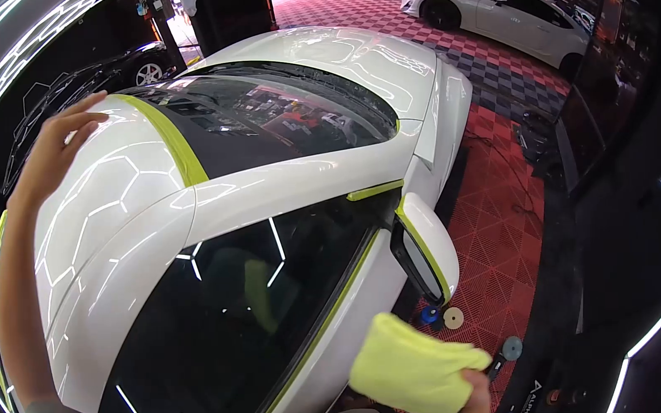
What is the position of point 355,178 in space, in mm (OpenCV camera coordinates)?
(50, -54, 496)

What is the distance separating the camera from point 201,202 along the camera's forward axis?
0.29 metres

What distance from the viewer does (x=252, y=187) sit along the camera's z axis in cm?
33.5

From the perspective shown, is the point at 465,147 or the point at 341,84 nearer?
the point at 341,84

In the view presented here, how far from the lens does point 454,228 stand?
1.60m

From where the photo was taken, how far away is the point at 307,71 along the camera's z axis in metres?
1.06

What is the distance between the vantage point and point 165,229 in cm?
26.9

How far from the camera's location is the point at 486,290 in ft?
4.31

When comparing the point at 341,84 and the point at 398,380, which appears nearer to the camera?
the point at 398,380

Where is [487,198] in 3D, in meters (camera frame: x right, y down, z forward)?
(1.208, -0.077, 1.710)

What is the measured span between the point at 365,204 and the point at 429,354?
321 millimetres

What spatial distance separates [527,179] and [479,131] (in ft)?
2.25

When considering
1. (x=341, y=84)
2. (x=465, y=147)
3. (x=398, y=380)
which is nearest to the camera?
(x=398, y=380)

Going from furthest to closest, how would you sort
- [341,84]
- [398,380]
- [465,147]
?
[465,147], [341,84], [398,380]

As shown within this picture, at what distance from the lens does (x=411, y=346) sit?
0.29m

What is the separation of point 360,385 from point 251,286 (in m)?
0.31

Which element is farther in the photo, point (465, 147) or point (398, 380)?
point (465, 147)

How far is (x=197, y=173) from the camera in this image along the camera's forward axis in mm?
324

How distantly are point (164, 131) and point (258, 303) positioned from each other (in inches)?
15.66

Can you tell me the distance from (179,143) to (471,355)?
1.781 feet

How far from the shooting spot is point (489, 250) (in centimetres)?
145.5

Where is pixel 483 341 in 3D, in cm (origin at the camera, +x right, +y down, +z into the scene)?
(89.7, 76.5, 114.0)

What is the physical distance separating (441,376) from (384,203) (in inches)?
15.43
